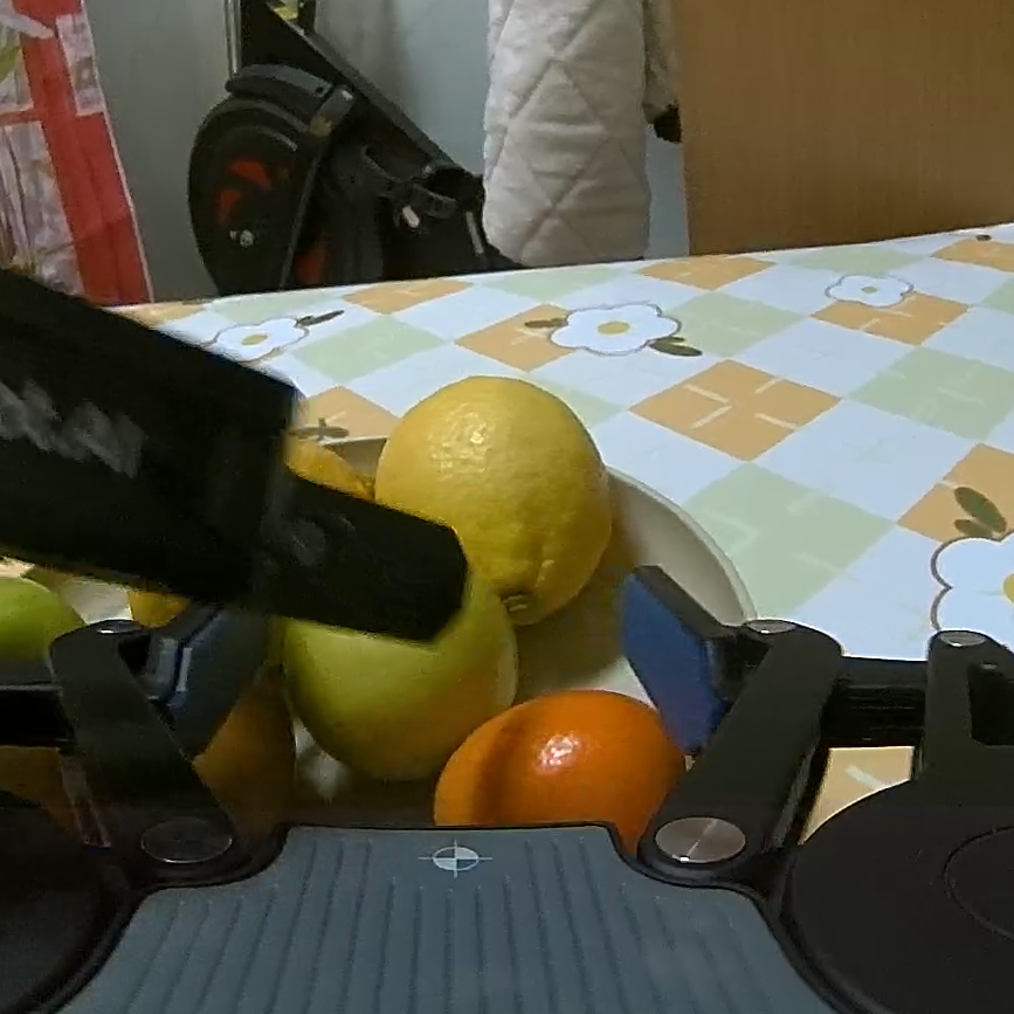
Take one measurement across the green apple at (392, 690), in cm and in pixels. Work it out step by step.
Actual size ≈ 4.4 cm
Edges: (297, 718), (518, 654)
Size in pixels = √((518 − 297)² + (718 − 654)²) = 230 px
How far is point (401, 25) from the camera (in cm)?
144.6
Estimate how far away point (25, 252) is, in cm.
109.9
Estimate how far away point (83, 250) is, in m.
1.168
